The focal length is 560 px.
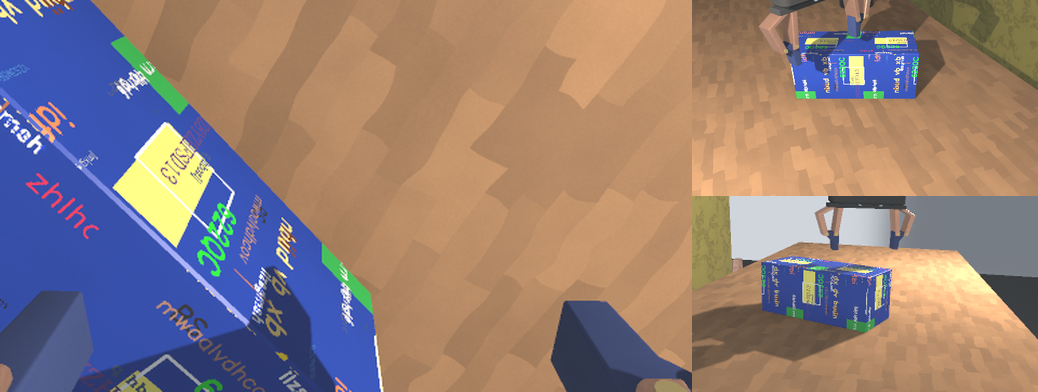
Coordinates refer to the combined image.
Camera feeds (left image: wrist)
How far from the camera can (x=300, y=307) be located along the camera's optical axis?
0.165 metres

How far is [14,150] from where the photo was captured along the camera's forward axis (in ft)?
0.376

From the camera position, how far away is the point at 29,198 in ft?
0.391

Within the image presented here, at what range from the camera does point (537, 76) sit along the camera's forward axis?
0.189 meters

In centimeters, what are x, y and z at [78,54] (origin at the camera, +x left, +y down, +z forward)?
(7.3, -3.8, 14.4)

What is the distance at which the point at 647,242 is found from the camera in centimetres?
21.8

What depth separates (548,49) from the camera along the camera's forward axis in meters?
0.185

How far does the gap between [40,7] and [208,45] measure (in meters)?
0.053

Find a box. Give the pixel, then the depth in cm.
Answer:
(24, 175), 11.7 cm

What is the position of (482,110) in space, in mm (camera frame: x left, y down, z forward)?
(-46, -30, 193)

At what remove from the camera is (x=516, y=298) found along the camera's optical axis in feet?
0.744

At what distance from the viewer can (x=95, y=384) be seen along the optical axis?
0.466 feet

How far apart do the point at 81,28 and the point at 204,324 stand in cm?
9.2
